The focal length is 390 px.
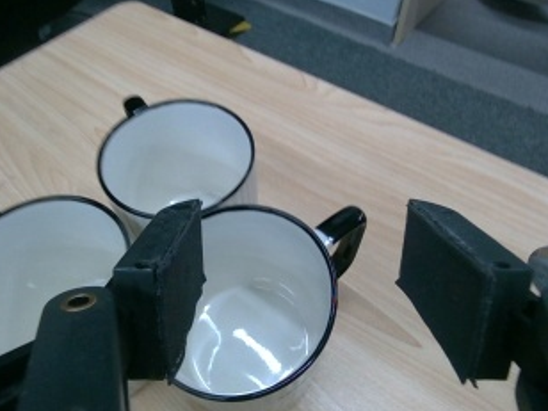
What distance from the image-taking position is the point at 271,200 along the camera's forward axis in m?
0.31

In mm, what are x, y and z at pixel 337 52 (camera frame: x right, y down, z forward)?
(233, -566, 1423)

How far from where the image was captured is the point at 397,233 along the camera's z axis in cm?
29.2

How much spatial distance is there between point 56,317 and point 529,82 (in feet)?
5.22

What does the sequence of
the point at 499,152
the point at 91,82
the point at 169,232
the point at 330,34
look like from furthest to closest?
the point at 330,34, the point at 499,152, the point at 91,82, the point at 169,232

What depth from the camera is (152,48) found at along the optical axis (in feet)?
1.42

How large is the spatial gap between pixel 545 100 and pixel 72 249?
1.48 m

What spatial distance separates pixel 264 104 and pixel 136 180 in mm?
181

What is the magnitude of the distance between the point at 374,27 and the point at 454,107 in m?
0.46

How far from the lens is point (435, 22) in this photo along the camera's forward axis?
152.1cm

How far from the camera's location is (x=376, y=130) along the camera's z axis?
1.166 ft

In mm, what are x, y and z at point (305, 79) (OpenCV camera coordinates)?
(32, -131, 400)

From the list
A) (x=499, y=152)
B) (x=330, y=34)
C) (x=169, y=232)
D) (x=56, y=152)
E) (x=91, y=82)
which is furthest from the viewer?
(x=330, y=34)

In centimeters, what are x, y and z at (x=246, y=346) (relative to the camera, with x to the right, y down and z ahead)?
(-1.7, 8.8, 24.3)

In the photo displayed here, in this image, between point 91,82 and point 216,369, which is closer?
point 216,369

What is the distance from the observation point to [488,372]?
73 mm

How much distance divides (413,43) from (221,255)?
1.49 metres

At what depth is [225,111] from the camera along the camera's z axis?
0.23 m

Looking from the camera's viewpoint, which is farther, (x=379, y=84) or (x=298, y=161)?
(x=379, y=84)

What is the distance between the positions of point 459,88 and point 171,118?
1308mm

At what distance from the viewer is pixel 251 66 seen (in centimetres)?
41.2

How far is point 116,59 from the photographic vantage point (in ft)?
1.39

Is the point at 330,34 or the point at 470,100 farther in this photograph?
the point at 330,34
